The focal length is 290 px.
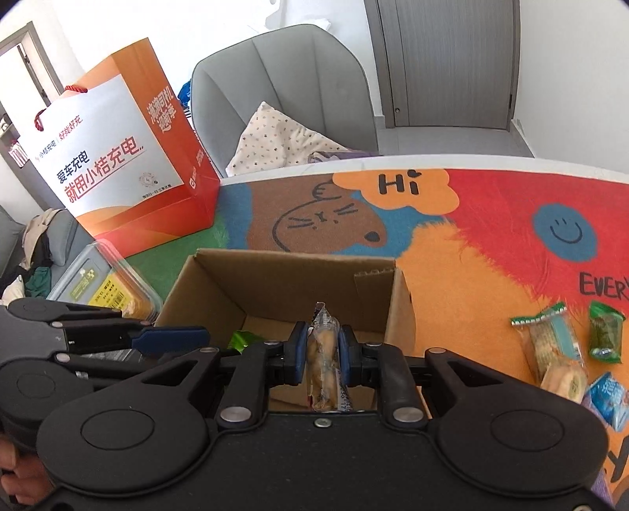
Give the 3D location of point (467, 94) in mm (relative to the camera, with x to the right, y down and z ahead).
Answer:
(890, -1016, 1442)

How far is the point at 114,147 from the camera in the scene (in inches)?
10.21

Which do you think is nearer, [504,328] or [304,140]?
[504,328]

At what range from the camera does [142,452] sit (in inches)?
1.49

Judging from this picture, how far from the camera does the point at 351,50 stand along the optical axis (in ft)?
4.52

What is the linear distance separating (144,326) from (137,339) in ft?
0.04

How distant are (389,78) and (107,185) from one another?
66.46 inches

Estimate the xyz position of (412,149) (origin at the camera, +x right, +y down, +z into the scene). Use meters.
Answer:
(0.528, -0.644, 1.588)

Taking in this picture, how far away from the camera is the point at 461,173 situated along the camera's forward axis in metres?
0.35

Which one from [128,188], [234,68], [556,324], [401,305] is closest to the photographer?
[401,305]

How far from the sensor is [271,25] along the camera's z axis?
3.899 ft

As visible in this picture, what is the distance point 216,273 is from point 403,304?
14.5cm

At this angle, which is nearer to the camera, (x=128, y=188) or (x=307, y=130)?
(x=128, y=188)

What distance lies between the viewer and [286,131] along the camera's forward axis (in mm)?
730

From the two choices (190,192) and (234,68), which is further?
(234,68)

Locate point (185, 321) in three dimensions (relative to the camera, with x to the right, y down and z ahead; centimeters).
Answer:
(-10.4, 4.7, 20.1)

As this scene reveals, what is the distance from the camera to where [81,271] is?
24.9 cm

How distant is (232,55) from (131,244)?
0.59m

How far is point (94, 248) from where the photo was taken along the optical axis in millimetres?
260

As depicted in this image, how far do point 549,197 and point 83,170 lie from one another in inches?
23.53

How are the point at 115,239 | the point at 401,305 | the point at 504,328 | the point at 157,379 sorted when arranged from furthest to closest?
1. the point at 115,239
2. the point at 504,328
3. the point at 401,305
4. the point at 157,379

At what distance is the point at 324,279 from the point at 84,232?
1656 mm

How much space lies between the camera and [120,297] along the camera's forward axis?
25.9 centimetres
